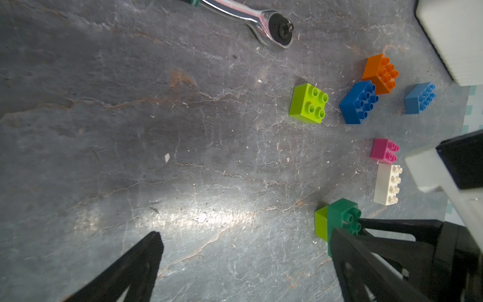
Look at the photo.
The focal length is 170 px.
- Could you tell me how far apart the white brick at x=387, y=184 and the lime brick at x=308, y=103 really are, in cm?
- It comes to 22.3 centimeters.
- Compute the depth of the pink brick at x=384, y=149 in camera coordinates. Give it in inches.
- About 10.3 inches.
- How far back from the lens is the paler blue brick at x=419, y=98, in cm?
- Looks like 30.1 centimeters.
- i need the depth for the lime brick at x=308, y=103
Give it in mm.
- 172 millimeters, roughly.
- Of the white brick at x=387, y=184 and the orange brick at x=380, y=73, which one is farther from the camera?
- The white brick is the more distant one.
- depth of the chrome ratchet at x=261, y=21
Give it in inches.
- It's roughly 5.7 inches from the lens.
